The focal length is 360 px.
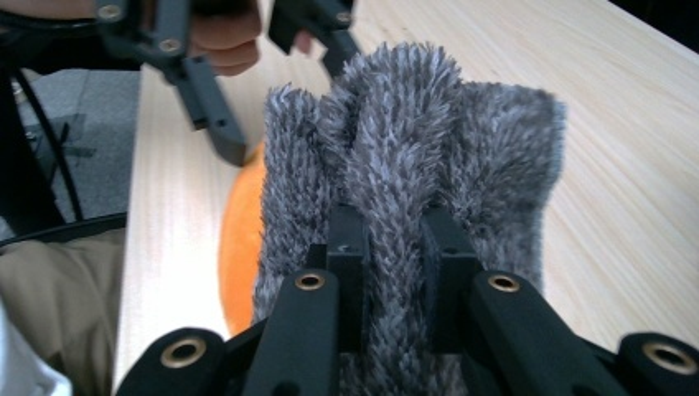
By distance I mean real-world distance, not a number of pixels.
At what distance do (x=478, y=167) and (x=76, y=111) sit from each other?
1630mm

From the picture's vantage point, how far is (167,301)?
0.21m

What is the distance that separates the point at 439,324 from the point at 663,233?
265 millimetres

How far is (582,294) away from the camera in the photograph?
0.22 m

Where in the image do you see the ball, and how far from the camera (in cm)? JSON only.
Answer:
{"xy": [238, 230], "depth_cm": 14.3}

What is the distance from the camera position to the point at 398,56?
9.0 cm

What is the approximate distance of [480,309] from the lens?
67mm

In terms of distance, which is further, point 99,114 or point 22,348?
point 99,114

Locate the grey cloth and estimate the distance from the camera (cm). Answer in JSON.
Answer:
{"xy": [412, 124], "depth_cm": 8.8}

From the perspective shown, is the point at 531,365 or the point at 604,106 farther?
the point at 604,106

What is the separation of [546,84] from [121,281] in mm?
445

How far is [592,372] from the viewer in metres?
0.05

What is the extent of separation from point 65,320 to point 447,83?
338mm

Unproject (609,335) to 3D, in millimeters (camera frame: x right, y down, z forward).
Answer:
(150, 78, 204)

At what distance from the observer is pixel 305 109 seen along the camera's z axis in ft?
0.32

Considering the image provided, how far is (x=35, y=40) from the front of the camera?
0.937ft

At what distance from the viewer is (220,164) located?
10.78 inches

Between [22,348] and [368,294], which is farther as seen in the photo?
[22,348]

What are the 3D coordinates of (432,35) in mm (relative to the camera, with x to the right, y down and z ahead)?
(97, -189, 412)
